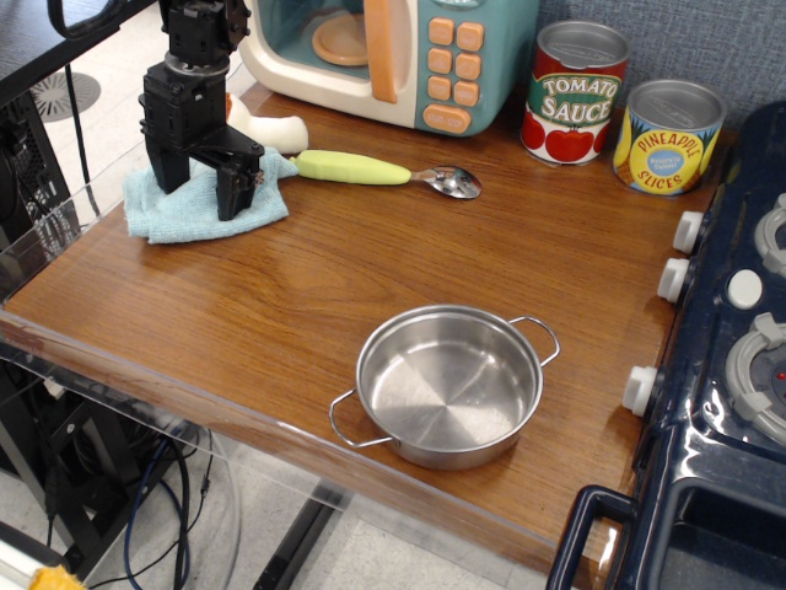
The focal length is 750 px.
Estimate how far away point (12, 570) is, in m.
0.270
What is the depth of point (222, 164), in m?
0.503
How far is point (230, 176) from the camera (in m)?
0.497
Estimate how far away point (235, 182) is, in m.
0.501
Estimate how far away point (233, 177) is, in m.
0.498
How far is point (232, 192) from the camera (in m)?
0.506
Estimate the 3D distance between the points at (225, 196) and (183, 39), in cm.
10.5
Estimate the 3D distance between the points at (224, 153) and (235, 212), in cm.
4.4
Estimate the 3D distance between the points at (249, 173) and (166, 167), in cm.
7.7
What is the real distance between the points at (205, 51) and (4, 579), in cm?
31.5
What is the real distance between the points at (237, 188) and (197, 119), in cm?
5.4
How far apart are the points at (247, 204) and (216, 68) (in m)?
0.105
